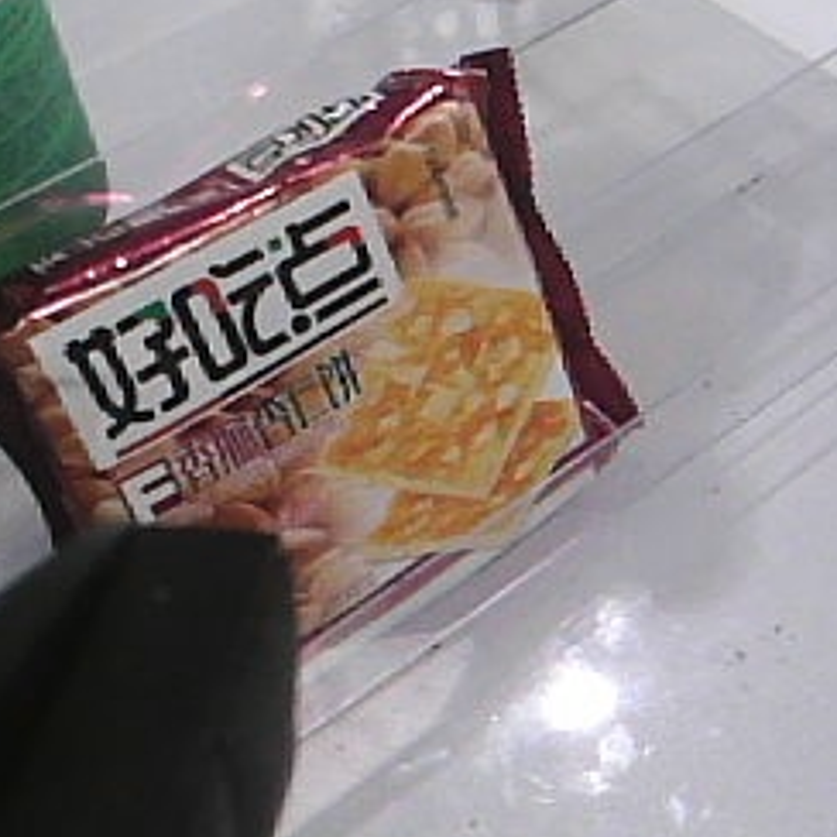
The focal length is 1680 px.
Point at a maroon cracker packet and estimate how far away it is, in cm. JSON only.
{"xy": [331, 344], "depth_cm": 38.6}
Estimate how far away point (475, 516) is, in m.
0.43
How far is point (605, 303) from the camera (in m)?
0.52
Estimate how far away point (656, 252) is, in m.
0.53
